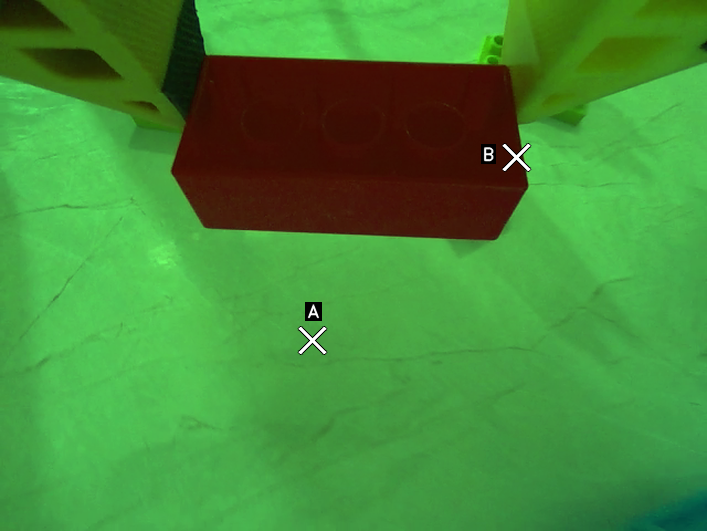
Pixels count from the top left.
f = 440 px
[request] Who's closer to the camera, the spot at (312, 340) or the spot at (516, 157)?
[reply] The spot at (516, 157)
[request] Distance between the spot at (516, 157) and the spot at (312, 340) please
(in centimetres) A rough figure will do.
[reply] Approximately 12 centimeters
